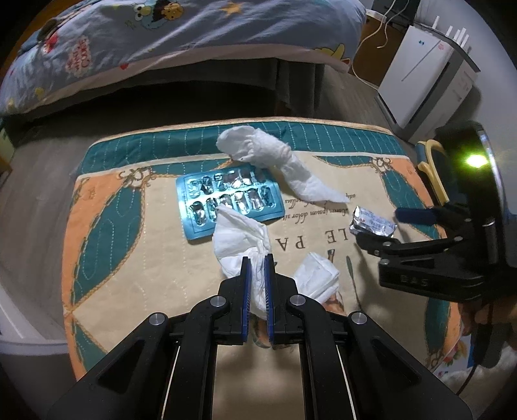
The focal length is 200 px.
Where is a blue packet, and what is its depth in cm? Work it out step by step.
Location: (246, 188)
Edges: (179, 209), (277, 185)
Size in pixels = √((277 − 179)² + (209 − 185)²) = 101 px
Real size ≈ 9.7 cm
Depth = focal length × real size ÷ size in pixels = 200 × 9.7 ÷ 101 = 19.2 cm
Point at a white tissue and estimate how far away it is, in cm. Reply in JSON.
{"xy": [248, 145], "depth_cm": 18.4}
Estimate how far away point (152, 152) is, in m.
0.198
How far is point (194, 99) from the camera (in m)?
0.615
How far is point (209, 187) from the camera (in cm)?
18.5
